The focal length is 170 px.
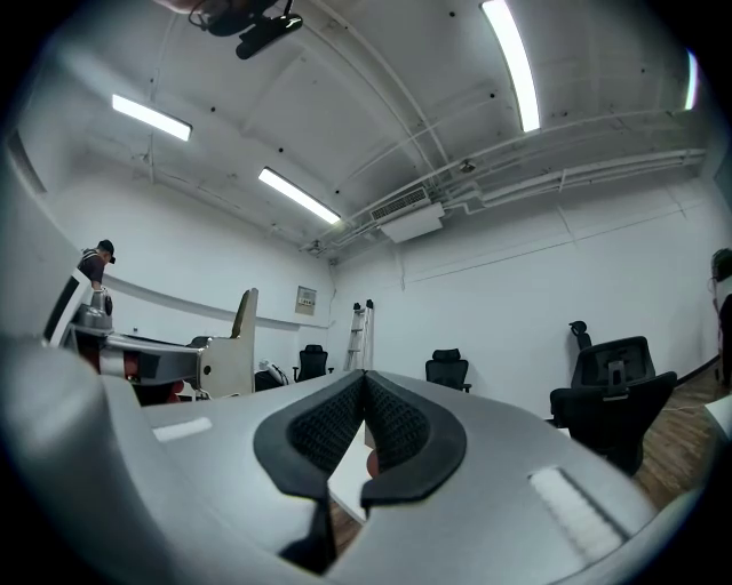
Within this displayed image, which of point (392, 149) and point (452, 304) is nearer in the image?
point (392, 149)

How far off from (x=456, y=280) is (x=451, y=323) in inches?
72.82

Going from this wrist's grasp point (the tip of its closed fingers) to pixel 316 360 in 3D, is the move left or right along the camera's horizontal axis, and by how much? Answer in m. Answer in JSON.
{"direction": "left", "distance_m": 2.370}

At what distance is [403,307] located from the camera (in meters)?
8.162

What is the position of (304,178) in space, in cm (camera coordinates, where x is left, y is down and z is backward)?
(249.2, -496.8, -673.7)

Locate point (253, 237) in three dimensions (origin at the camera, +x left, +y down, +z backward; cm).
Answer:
(575.6, -285.9, -821.2)

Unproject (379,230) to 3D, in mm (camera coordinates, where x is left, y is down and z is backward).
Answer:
(-1073, -3563, -9895)

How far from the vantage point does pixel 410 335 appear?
7547 mm

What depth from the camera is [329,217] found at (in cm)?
687.5

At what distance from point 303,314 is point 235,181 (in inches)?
310.17

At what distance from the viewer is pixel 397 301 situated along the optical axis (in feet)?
27.794

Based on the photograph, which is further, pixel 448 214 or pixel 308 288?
pixel 308 288

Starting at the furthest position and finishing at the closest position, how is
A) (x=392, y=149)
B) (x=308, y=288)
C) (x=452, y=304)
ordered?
1. (x=308, y=288)
2. (x=452, y=304)
3. (x=392, y=149)

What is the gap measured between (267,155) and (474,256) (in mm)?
9481

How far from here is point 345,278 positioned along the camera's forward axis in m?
11.465

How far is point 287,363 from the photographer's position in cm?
865.7

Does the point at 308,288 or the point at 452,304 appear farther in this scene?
the point at 308,288

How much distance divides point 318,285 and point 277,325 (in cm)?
373.2

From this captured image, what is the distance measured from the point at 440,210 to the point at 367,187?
137.25 inches

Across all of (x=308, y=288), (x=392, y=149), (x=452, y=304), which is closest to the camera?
(x=392, y=149)

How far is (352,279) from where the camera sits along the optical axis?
36.178ft

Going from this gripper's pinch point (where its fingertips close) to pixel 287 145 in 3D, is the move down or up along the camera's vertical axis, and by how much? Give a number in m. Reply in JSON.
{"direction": "up", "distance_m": 5.608}

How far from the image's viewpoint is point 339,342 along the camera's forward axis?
10214mm

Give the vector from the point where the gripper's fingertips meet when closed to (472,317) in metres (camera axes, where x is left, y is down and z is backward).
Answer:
(-4.337, 0.983, -5.884)

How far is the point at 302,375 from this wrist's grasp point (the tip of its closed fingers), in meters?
9.733

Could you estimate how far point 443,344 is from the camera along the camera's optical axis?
6480 millimetres

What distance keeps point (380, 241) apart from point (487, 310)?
6.624 meters
